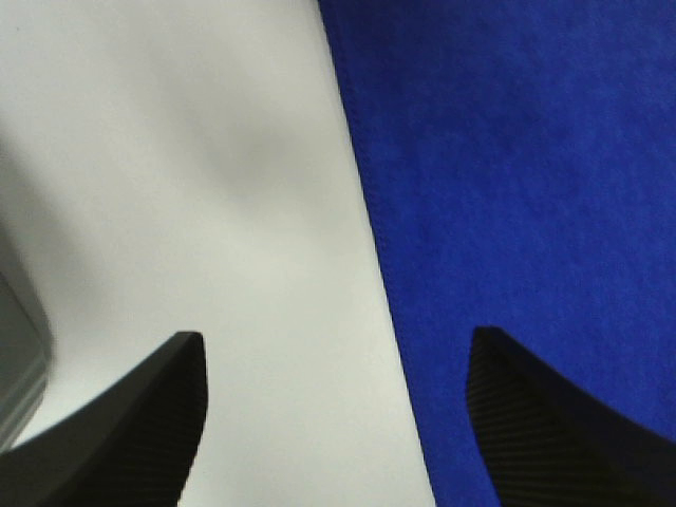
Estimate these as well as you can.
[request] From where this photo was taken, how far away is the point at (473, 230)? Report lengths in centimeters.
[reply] 23.3 centimeters
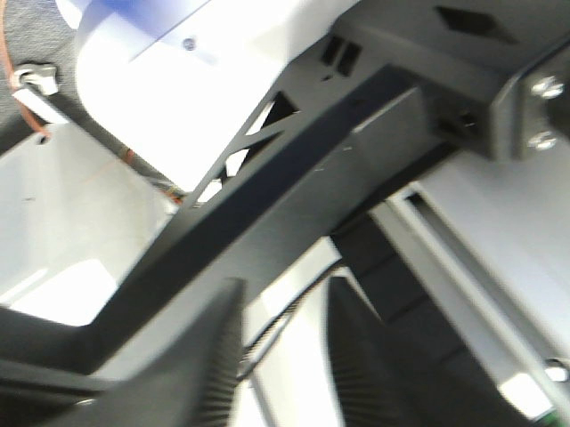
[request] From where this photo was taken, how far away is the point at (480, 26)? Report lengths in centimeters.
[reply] 19.5 centimeters
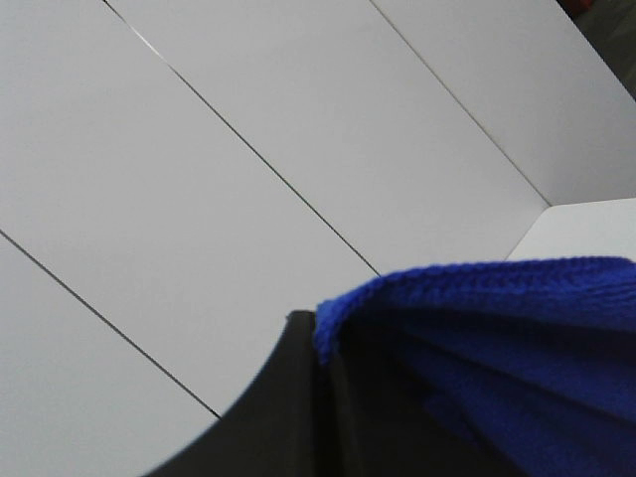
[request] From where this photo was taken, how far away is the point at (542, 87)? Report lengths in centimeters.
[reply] 105.6 centimeters
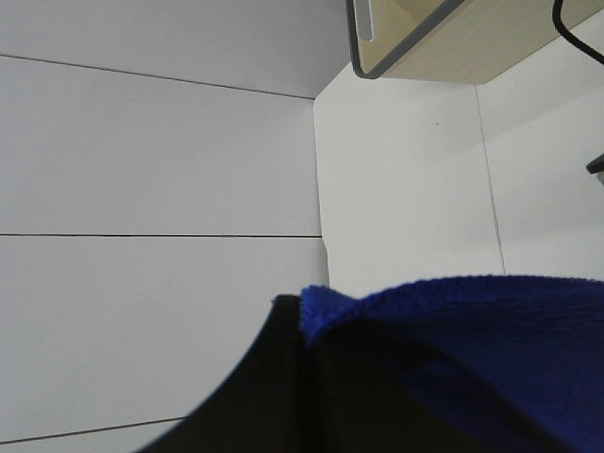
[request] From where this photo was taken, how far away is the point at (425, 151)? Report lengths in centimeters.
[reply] 85.8 centimeters
